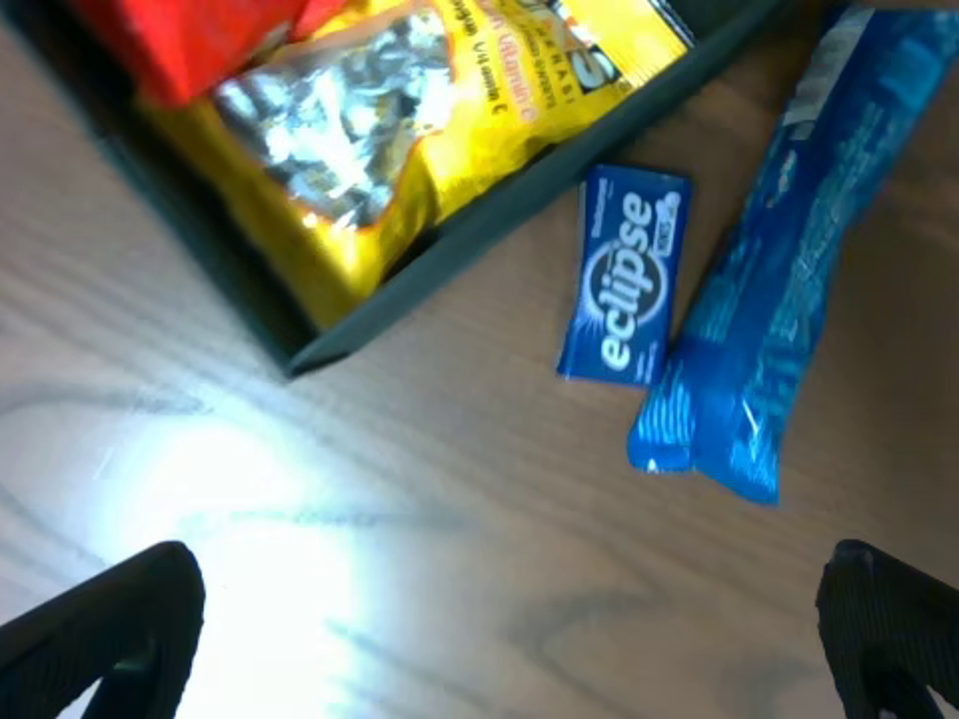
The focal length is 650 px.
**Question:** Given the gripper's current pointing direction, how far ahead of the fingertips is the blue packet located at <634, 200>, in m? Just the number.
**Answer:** 0.16

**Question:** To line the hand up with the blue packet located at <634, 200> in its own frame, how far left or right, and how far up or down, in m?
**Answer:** right by 0.05 and up by 0.03

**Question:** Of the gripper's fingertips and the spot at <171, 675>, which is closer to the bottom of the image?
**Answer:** the spot at <171, 675>

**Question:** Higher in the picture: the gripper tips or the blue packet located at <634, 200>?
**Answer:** the blue packet located at <634, 200>

